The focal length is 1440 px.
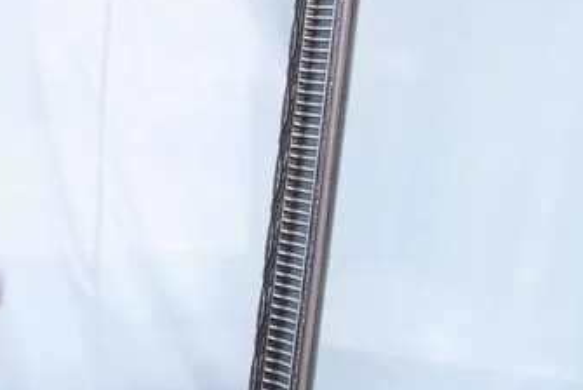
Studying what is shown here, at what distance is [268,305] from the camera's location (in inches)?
58.8

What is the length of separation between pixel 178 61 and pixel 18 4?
29 cm

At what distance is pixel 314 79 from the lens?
147 cm

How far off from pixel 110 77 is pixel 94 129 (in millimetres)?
92

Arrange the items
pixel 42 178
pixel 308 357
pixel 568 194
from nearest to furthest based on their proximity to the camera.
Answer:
pixel 568 194 → pixel 308 357 → pixel 42 178

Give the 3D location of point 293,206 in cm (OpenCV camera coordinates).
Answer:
(0, 1, 148)

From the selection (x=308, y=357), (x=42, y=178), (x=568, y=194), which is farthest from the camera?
(x=42, y=178)

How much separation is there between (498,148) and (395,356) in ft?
0.81

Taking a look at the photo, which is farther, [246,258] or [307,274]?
[246,258]

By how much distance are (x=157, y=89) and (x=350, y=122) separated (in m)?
1.03

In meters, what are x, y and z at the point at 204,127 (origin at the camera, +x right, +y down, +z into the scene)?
(-0.15, -0.11, 2.47)

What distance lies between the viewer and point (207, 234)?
2486mm

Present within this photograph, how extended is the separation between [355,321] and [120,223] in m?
1.04

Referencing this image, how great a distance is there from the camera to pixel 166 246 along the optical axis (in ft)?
8.06

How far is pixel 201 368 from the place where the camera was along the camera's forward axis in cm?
248

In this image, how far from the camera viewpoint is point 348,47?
1449 millimetres

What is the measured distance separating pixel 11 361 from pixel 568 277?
1410 millimetres

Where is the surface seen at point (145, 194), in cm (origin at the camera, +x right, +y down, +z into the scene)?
(-25, 0, 245)

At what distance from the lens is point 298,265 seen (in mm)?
1469

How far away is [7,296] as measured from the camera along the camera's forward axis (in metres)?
2.44

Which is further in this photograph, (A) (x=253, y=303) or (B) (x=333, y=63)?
(A) (x=253, y=303)

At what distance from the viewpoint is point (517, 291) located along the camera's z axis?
131cm
